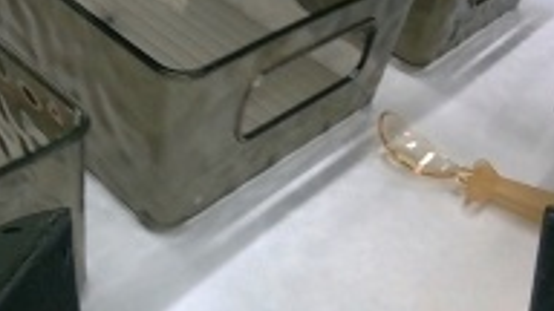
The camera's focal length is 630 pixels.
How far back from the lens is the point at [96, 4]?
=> 13.5 inches
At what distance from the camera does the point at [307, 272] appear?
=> 9.5 inches
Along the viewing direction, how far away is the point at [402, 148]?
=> 12.2 inches
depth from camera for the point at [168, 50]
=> 12.9 inches
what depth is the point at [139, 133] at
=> 8.5 inches
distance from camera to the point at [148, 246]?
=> 9.2 inches
